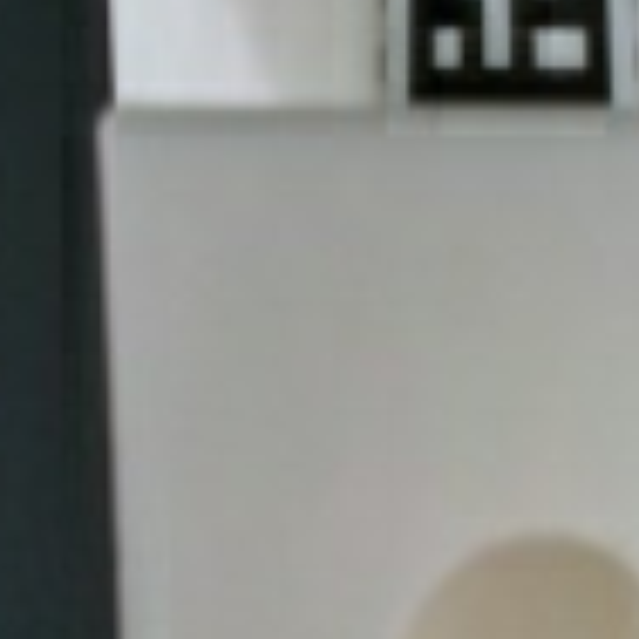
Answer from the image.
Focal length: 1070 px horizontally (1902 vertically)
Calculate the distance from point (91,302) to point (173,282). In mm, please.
76 millimetres
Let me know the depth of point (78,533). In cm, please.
13.9 centimetres
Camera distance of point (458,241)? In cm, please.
6.0 centimetres
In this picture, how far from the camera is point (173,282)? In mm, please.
62 millimetres
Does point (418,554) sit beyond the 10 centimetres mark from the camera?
No
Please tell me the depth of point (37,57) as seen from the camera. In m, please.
0.132 metres
